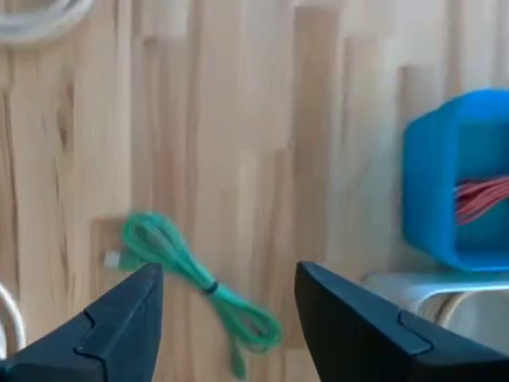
forward distance from the jaw tips along the gripper's pointing direction to the blue bin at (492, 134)	226 mm
L/R offset from the jaws to the blue bin	237 mm right
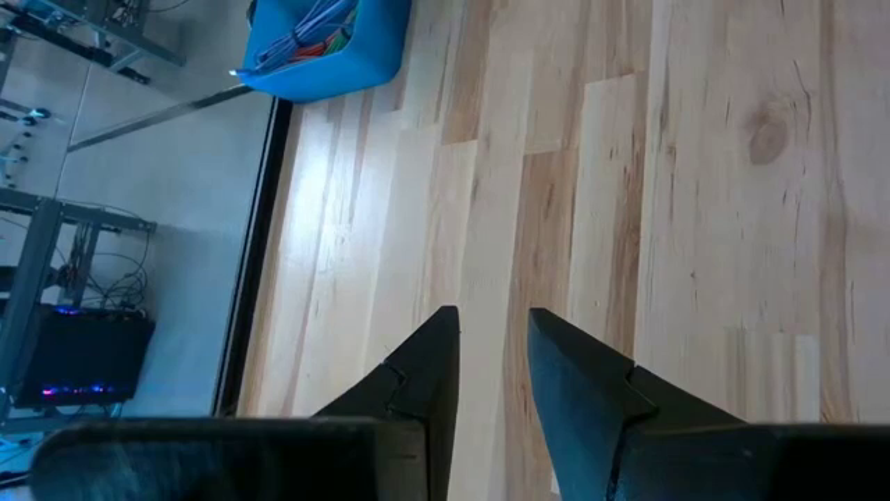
forward distance from the jaw tips along the gripper's pointing direction to the blue bin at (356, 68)	368 mm
L/R offset from the jaws to the blue bin	99 mm left
